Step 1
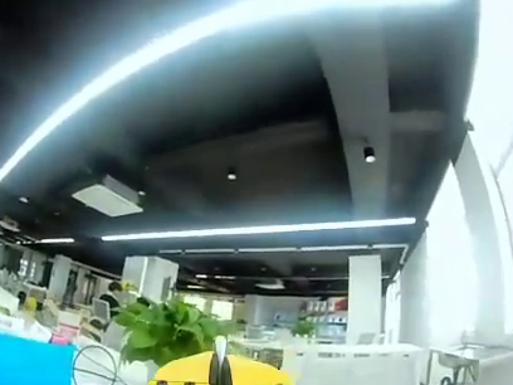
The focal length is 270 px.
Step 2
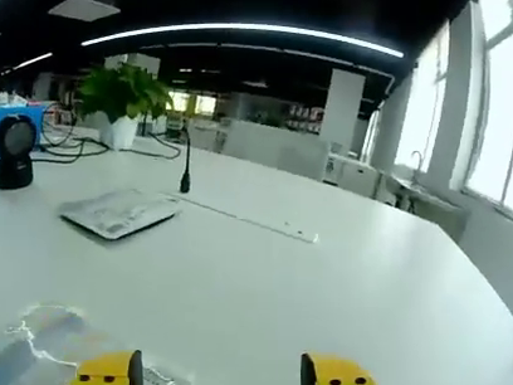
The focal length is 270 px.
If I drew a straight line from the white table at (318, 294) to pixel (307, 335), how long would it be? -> 0.07 metres
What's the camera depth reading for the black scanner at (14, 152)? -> It's roughly 0.33 metres from the lens.
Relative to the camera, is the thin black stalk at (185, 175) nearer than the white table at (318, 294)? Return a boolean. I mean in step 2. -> false
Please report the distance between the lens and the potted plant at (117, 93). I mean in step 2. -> Approximately 0.75 metres.
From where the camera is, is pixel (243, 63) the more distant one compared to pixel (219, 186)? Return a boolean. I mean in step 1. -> false
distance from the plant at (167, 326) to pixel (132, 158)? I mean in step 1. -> Somewhere around 2.90 metres.
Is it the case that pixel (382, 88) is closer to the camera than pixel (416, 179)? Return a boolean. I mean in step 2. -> false
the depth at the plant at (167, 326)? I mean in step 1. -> Estimated at 0.57 metres.
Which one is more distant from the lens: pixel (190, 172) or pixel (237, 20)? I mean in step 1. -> Looks like pixel (190, 172).
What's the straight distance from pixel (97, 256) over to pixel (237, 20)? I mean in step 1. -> Looks like 5.15 metres.
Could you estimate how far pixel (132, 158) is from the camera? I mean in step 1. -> The depth is 3.04 metres.
